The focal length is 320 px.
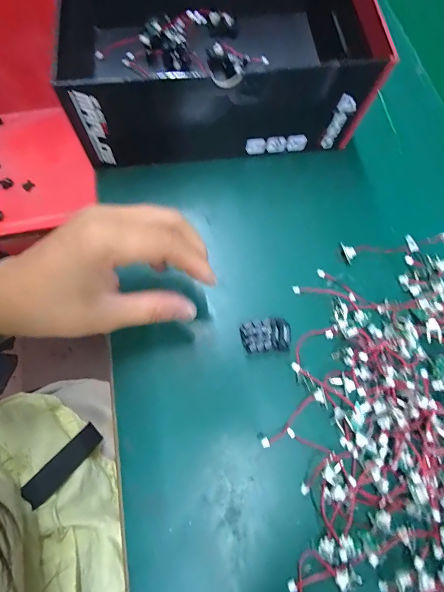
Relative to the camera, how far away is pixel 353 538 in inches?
8.66

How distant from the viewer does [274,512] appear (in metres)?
0.228

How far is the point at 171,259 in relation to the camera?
177 mm

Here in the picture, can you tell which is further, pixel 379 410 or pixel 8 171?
pixel 8 171

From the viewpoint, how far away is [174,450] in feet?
0.841

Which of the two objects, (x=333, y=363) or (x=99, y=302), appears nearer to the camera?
(x=99, y=302)

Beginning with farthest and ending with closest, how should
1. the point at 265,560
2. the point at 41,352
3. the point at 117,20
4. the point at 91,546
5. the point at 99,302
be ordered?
1. the point at 41,352
2. the point at 117,20
3. the point at 91,546
4. the point at 265,560
5. the point at 99,302

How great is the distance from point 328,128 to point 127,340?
24.5cm

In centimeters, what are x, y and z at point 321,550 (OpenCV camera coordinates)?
(5.9, 15.6, 21.5)

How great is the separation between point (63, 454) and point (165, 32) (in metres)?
0.431

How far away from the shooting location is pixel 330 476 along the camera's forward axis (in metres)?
0.223

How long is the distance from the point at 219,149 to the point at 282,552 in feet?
0.998

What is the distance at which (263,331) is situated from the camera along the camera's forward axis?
0.765 ft

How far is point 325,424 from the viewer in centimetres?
24.1

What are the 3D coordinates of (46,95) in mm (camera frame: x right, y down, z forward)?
(-460, -521, 760)

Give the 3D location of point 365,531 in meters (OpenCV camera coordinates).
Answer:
(0.088, 0.147, 0.222)

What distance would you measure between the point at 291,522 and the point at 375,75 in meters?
0.313

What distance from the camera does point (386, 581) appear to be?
0.216 meters

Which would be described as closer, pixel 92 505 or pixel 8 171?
pixel 92 505

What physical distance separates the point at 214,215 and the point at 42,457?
28.4 centimetres

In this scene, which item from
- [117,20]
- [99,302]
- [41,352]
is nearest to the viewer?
[99,302]

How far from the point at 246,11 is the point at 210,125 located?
0.624 ft

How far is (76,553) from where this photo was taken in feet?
0.892
